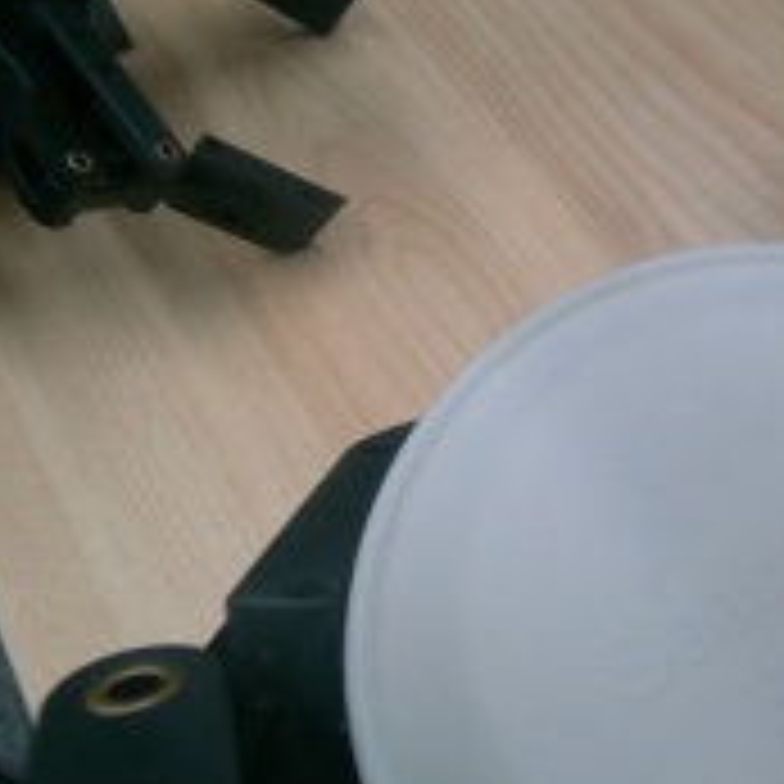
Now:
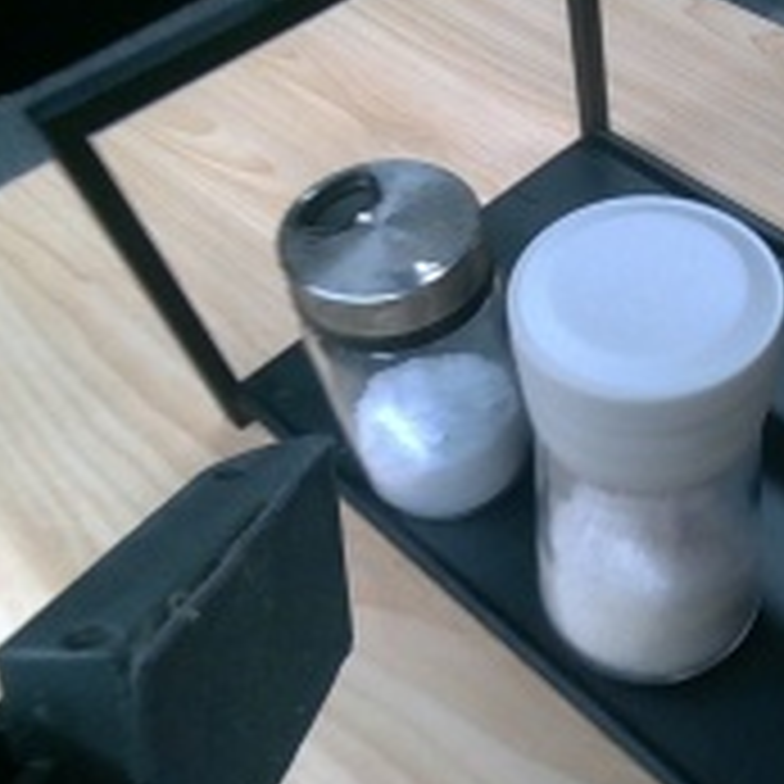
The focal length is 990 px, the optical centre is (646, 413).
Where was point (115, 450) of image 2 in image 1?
[684, 136]
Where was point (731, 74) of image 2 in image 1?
out of view
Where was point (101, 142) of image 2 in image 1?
out of view
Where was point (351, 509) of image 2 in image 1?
out of view
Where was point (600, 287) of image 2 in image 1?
out of view
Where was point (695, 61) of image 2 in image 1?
out of view
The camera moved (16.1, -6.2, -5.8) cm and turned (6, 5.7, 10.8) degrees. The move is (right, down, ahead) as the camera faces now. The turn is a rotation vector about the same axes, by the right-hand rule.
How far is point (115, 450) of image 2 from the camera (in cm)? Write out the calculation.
Same point in image 1: (684, 136)
Lens distortion: small
Without the rotation = (684, 136) rotated by (-6, -5.7, -10.8) degrees = (544, 251)
Shift in x = 544 - 115 = 429 px
Pixels from centre = 544 - 646 = -102 px
Depth = (focal length * move right - pixels from centre * move ahead) / shift = (990 * 16.1 - (-102) * (-5.8)) / 429 = (15939 - 591.6) / 429 = 15347.4 / 429 = 35.8 cm
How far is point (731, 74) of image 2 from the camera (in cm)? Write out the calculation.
Same point in image 1: out of view, so can't triangulate
Estimated depth ≈ 47.9 cm
